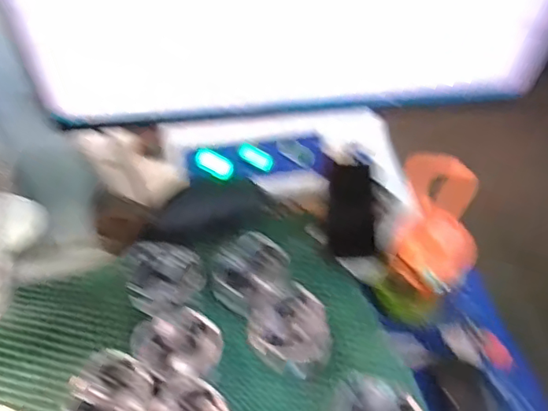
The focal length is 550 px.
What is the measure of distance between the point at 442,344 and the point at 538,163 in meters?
1.688

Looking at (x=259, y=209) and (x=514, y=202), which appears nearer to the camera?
(x=259, y=209)

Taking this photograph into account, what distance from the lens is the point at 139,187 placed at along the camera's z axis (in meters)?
0.760

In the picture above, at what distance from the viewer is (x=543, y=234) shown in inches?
86.28

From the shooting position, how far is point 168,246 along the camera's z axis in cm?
68.5

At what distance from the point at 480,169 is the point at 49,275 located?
1.887 metres

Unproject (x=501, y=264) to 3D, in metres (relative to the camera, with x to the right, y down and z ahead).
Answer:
(0.929, 0.240, 2.286)

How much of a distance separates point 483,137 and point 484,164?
107mm

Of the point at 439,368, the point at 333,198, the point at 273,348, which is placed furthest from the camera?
the point at 333,198

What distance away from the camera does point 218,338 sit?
0.612 meters

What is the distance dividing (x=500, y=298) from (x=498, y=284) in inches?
2.18

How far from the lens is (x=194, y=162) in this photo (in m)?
0.787

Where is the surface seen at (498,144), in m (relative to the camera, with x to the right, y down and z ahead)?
(0.874, -0.239, 2.188)

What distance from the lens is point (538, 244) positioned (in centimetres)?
220.6

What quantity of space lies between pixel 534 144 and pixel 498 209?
0.931ft

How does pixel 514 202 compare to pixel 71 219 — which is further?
pixel 514 202

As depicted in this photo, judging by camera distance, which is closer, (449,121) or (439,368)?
(439,368)

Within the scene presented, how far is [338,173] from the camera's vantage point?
76.0 centimetres

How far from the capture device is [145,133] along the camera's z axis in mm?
747

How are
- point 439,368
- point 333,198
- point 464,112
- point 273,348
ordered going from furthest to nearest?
1. point 464,112
2. point 333,198
3. point 439,368
4. point 273,348

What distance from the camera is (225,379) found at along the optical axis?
0.620 metres

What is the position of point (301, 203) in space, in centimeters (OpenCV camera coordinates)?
(3.8, -0.3, 76.3)

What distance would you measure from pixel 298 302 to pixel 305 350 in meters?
0.054
